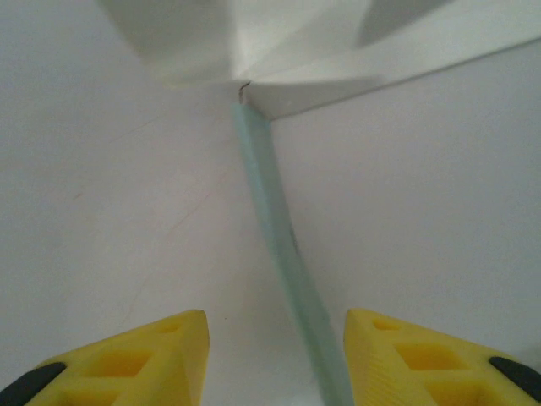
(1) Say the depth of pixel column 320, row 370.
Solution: It's about 13.5cm away.
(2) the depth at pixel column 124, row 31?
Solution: Around 15.0cm.
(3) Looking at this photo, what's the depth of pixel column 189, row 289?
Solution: Estimated at 14.0cm.
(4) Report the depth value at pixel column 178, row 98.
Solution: Its depth is about 14.7cm.
